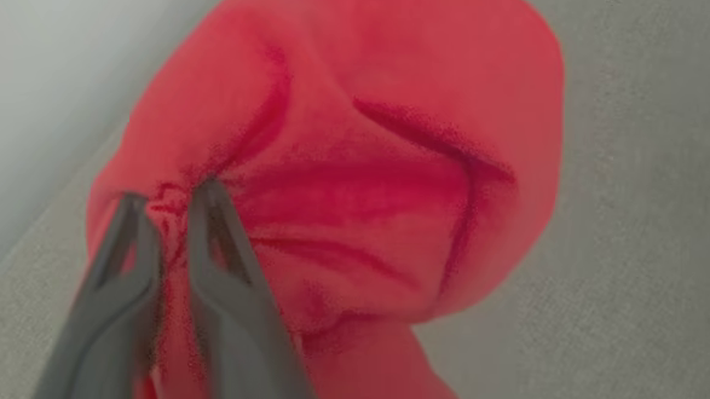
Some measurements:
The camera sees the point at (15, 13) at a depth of 0.456 metres.
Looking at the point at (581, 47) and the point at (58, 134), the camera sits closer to the point at (581, 47).
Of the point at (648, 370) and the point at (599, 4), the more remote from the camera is the point at (599, 4).
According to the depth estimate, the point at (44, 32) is 0.496 metres from the camera.
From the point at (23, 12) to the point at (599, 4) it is 0.474 metres.
